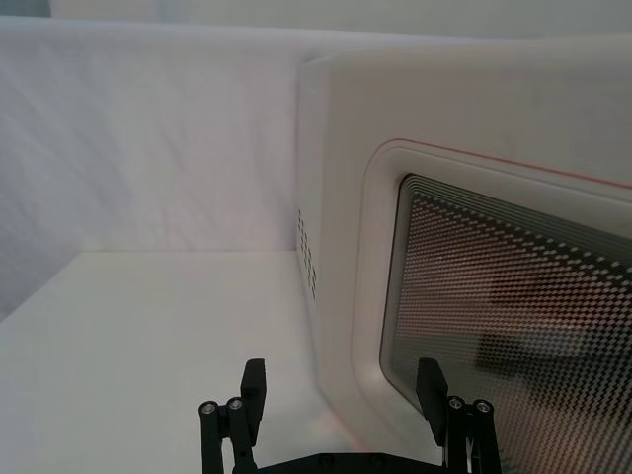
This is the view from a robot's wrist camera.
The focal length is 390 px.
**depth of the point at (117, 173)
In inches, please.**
20.3

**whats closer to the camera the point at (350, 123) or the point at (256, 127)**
point at (350, 123)

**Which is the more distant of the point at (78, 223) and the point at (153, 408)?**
point at (78, 223)

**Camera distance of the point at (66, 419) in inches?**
11.6

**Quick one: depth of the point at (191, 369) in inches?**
13.9

